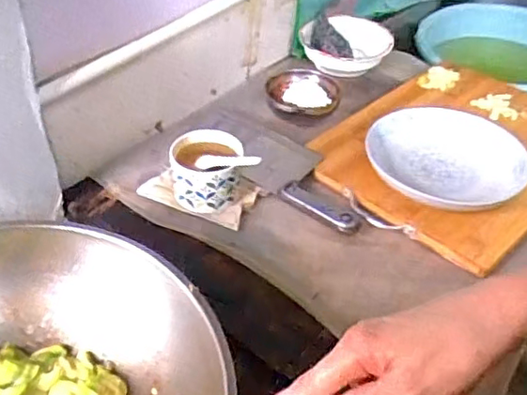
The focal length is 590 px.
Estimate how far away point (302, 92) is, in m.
0.879
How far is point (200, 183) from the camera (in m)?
0.708
